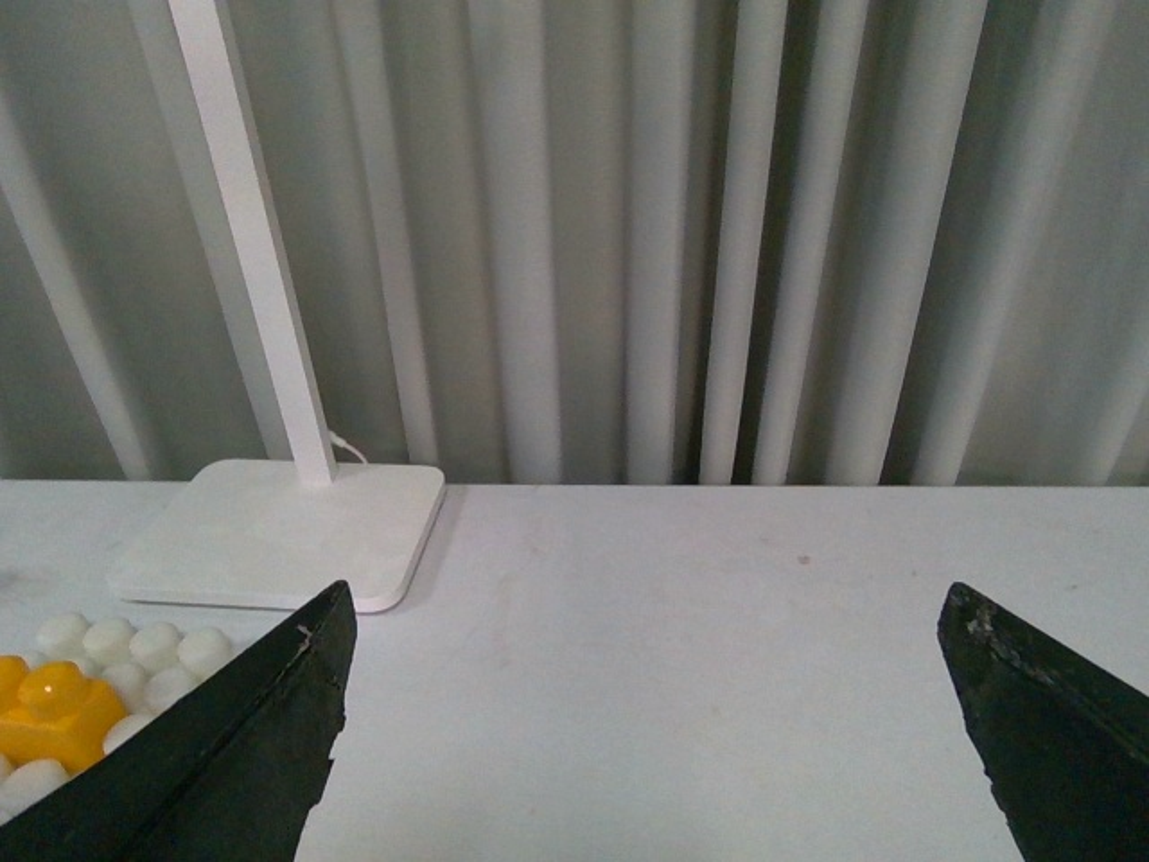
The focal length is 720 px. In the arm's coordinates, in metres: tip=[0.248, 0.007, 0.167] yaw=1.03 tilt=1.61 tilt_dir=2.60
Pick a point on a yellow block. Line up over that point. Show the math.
Yellow block: pixel (58, 713)
Going straight down, the gripper lands: below the picture
Offset right in the picture ~ -0.266 m
Offset up in the picture ~ 0.165 m
Picture right, in the arm's axes = (cos(yaw), sin(yaw)) = (cos(1.03), sin(1.03)) = (0.515, 0.857)
Picture up, in the arm's axes = (-sin(yaw), cos(yaw)) = (-0.857, 0.515)
Move = offset right * picture right + offset up * picture up = -0.266 * (0.515, 0.857) + 0.165 * (-0.857, 0.515) = (-0.278, -0.143) m
Target = tip + move = (0.248, 0.007) + (-0.278, -0.143) = (-0.030, -0.136) m
Length of the move = sqrt((-0.278)**2 + (-0.143)**2) = 0.313 m
Lined up already (within 0.02 m)? 0.313 >= 0.02, so no
